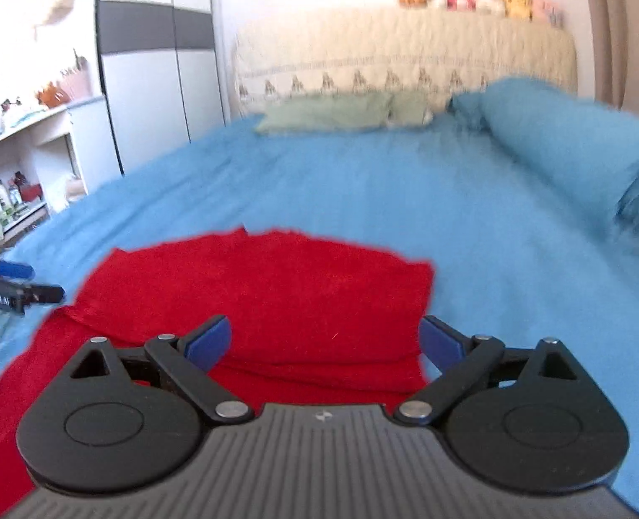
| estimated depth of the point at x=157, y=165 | 848 mm |
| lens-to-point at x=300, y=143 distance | 899 mm |
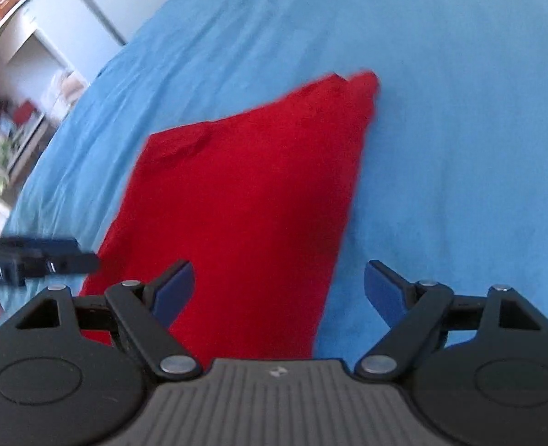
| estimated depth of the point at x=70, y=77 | 815 mm |
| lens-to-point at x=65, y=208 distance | 411 mm |
